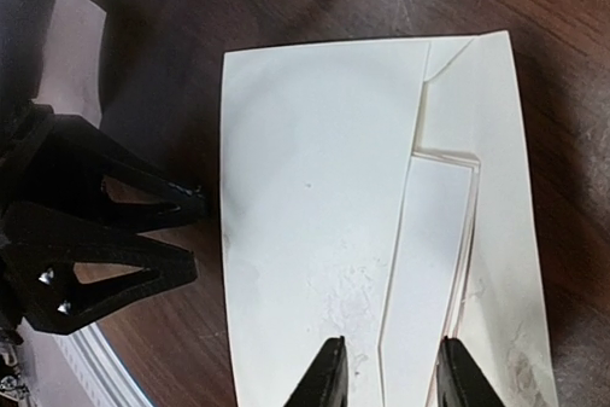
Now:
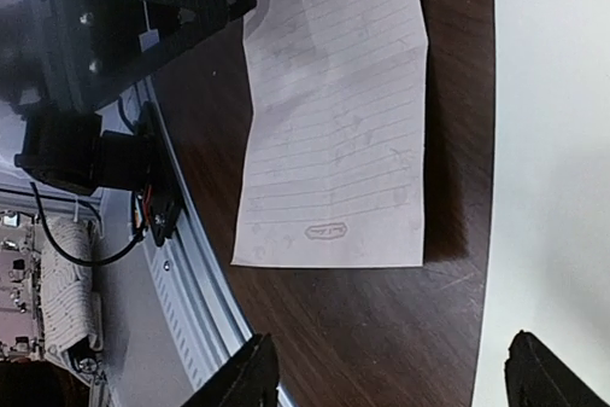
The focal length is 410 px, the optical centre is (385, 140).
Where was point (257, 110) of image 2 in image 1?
hidden
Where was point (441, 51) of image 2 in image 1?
[191, 115]
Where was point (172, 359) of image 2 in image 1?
[69, 372]
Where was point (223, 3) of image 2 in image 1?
moved
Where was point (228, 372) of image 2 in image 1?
on the gripper
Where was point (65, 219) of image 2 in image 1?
out of view
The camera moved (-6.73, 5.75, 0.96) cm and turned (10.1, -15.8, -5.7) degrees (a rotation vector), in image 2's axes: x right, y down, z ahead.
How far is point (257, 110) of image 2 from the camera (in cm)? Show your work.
Same point in image 1: hidden, so can't triangulate
Depth by eye ≈ 28.3 cm
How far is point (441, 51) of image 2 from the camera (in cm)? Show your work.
Same point in image 1: (191, 115)
Lens distortion: too large to triangulate
Depth by eye ≈ 19.1 cm
